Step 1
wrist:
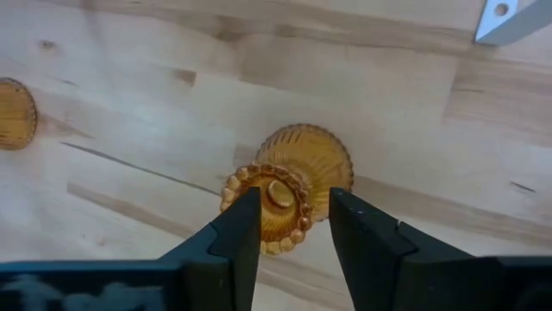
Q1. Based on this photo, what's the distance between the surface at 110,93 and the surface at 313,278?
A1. 8.8 in

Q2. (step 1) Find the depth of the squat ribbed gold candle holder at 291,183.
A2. 4.4 in

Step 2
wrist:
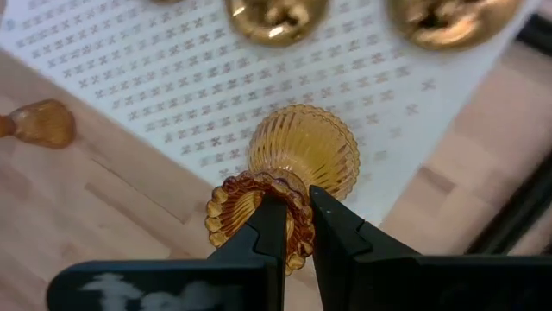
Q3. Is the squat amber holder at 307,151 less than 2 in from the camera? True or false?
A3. False

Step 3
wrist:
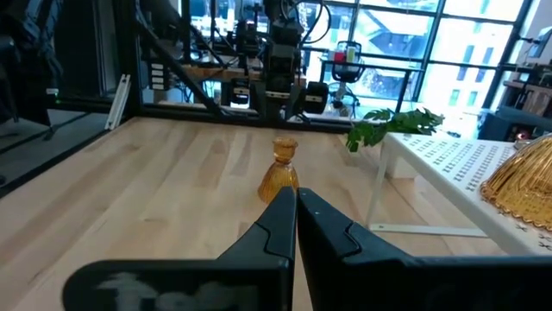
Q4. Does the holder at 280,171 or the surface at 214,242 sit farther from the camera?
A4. The holder at 280,171

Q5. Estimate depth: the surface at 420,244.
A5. 14.8 in

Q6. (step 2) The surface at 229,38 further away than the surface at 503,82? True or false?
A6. False

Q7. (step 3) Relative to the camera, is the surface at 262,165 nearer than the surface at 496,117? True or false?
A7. True

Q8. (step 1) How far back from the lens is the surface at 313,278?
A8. 8.0 in

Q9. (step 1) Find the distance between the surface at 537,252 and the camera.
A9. 6.4 in

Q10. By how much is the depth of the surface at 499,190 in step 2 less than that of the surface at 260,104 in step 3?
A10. 9.8 in

